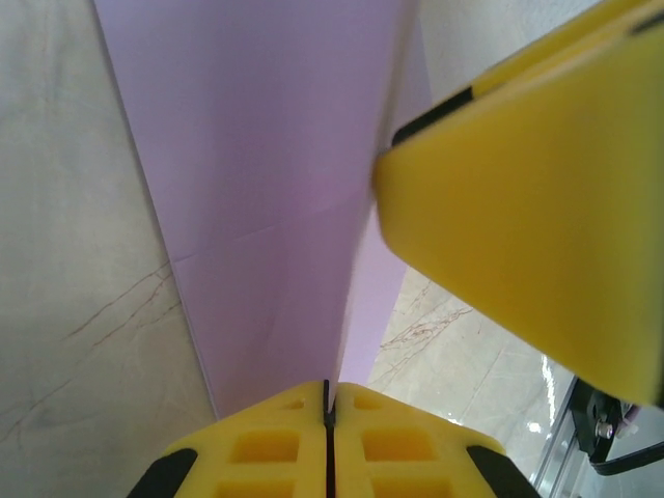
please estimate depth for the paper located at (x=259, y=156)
Approximately 93 millimetres.
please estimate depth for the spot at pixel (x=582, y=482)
Approximately 291 millimetres.
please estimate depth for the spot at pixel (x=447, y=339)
Approximately 153 millimetres.
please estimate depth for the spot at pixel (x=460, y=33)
Approximately 144 millimetres.
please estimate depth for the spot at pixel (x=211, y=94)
Approximately 84 millimetres.
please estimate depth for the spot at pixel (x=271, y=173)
Approximately 96 millimetres.
